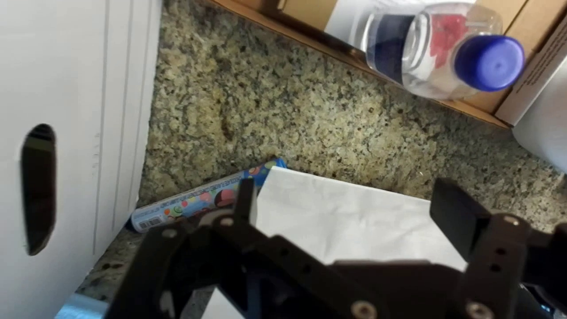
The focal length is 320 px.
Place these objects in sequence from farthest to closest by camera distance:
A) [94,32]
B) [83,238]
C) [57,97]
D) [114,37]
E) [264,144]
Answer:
[264,144]
[83,238]
[114,37]
[94,32]
[57,97]

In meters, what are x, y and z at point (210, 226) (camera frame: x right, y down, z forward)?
(-0.026, 0.023, 0.113)

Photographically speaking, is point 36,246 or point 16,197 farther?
point 36,246

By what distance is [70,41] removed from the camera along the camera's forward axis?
21.6 cm

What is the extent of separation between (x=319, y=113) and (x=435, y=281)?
33.5 centimetres

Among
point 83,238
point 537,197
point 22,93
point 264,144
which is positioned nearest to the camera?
point 22,93

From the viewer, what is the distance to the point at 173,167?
1.445 ft

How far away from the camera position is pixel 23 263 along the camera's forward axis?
0.232 m

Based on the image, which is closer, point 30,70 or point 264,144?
point 30,70

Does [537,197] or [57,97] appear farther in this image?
[537,197]

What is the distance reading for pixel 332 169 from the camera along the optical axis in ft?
1.457

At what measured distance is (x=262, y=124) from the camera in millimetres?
415

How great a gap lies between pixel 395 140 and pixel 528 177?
0.674 ft

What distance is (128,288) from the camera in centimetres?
8.4

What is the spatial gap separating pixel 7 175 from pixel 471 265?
238mm

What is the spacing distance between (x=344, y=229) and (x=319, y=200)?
0.051m

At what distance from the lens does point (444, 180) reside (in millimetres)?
152

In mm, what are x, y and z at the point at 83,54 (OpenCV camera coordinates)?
(-145, -76, 233)

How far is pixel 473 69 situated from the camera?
0.600ft

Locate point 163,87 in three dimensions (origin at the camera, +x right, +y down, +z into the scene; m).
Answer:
(-0.148, -0.087, 0.393)

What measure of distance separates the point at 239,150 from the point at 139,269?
0.343 meters

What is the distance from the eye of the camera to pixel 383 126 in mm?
420

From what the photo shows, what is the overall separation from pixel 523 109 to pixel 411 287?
1.285 ft
